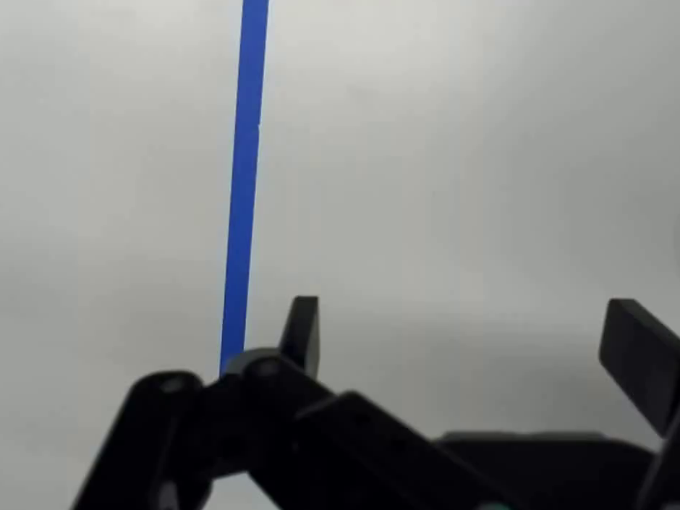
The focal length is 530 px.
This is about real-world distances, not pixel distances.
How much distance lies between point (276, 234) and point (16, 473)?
437mm

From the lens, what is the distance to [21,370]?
59.7cm

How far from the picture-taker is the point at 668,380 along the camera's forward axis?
0.405 ft

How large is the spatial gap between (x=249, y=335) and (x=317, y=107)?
0.740ft

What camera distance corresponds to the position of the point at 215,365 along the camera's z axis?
0.54m

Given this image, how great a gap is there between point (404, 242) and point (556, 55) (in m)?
0.19

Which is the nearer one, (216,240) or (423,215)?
(423,215)

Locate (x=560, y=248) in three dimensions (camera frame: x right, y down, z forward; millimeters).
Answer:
(183, -5, 435)

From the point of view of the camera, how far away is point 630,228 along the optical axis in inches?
16.48

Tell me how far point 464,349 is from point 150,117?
1.182 ft

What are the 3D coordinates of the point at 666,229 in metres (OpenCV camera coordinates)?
(0.259, -0.020, 0.412)

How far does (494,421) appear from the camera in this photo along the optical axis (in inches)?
18.74

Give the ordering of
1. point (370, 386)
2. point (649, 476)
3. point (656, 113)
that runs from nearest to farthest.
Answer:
point (649, 476) < point (656, 113) < point (370, 386)

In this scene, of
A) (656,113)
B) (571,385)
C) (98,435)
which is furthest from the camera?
(98,435)

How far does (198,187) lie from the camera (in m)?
0.50

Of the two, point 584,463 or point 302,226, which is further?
point 302,226

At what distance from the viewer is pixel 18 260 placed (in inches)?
22.43

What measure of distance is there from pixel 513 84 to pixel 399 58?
0.10 meters

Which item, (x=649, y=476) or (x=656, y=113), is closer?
(x=649, y=476)

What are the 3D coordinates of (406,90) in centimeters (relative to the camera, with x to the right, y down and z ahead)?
(5.6, -13.7, 44.3)

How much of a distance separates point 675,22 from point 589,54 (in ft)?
0.20

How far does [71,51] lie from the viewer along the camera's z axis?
20.05 inches

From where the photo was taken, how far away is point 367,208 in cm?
46.9
